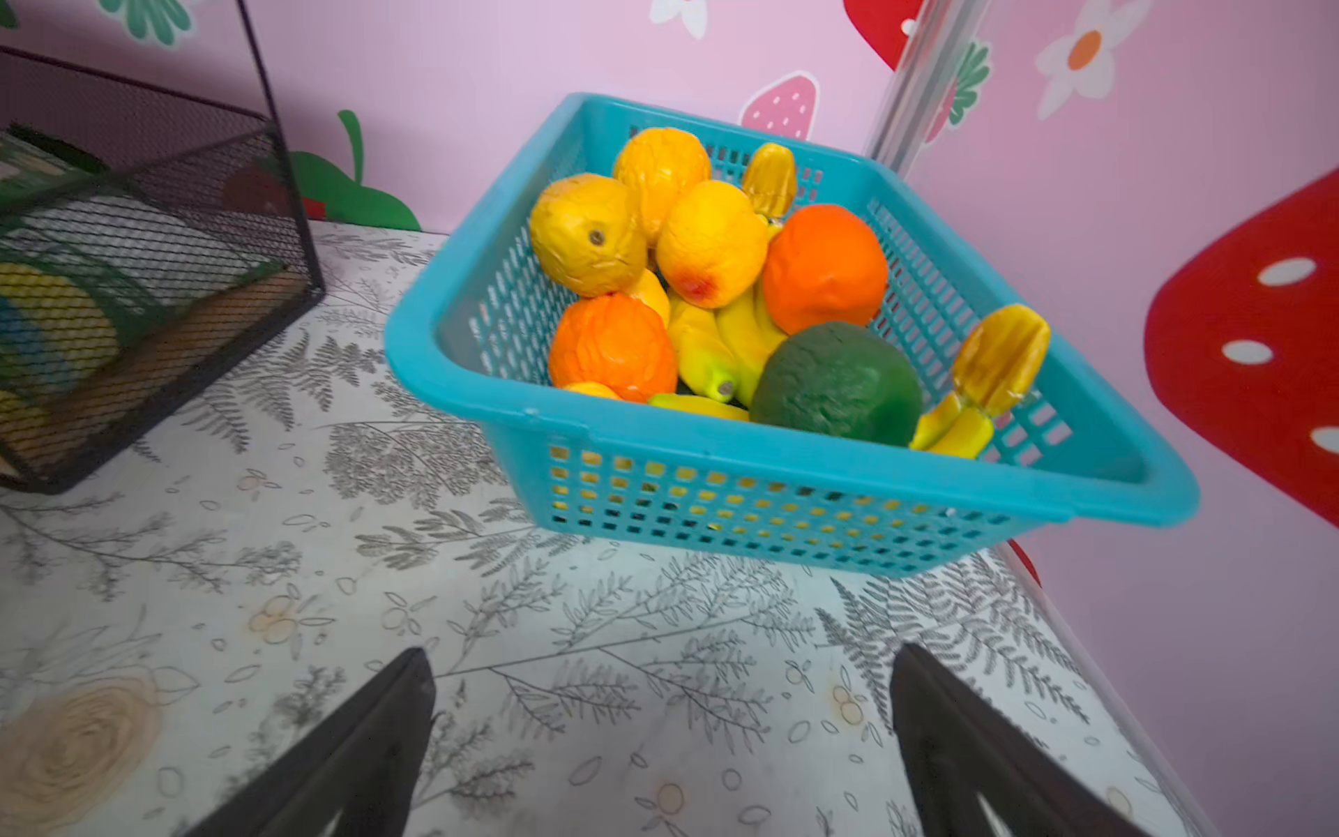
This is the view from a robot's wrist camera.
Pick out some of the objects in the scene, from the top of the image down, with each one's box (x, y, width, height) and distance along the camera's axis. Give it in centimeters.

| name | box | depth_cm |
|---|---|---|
| turquoise plastic basket | [386, 95, 813, 481] | 16.0 |
| yellow lemon | [614, 128, 98, 120] | 30.7 |
| yellow banana | [742, 143, 56, 76] | 31.5 |
| yellow lemon | [529, 174, 118, 123] | 19.8 |
| yellow lemon | [657, 181, 112, 128] | 26.7 |
| orange fruit | [762, 205, 127, 130] | 26.6 |
| yellow lemon | [625, 269, 45, 57] | 26.7 |
| yellow banana | [716, 283, 57, 124] | 29.7 |
| yellow banana | [668, 289, 72, 114] | 23.9 |
| orange fruit | [549, 293, 129, 110] | 21.8 |
| dark green avocado | [750, 322, 173, 125] | 17.1 |
| yellow banana | [909, 391, 53, 60] | 23.2 |
| yellow banana | [648, 393, 101, 28] | 22.0 |
| yellow banana | [928, 407, 66, 52] | 21.1 |

